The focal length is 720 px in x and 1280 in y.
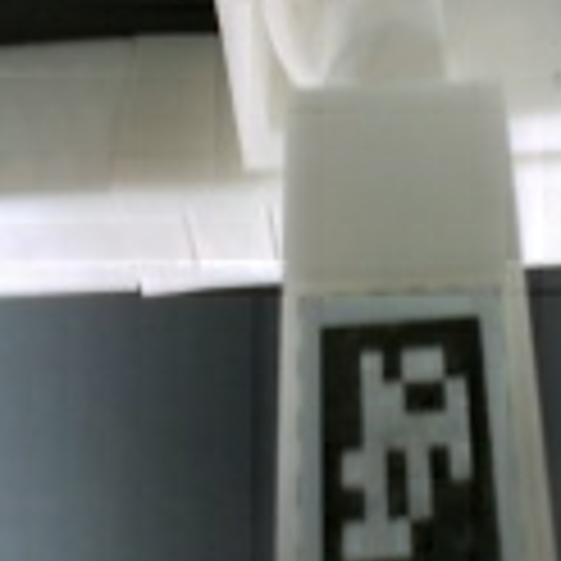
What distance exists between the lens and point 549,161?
0.155 metres

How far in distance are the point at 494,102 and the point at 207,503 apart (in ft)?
0.726

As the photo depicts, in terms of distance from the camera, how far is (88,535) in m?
0.317

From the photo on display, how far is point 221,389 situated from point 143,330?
2.9cm

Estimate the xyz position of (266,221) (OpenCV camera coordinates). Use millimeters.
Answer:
(-3, -8, 172)

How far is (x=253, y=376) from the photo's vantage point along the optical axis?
0.251 meters

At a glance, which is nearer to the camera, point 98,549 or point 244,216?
point 244,216

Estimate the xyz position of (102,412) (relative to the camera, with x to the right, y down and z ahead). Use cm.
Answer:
(-6.4, 2.7, 27.1)

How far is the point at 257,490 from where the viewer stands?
28.7cm

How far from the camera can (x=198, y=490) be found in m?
0.291

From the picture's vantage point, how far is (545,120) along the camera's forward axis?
0.150m

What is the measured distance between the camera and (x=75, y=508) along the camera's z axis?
0.307m

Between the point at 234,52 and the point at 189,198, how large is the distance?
1.19 inches

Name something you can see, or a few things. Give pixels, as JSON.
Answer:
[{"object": "tagged leg", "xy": [408, 417]}]

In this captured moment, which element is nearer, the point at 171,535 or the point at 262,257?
the point at 262,257

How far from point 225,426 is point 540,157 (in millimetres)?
145

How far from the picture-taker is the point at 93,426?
277 millimetres
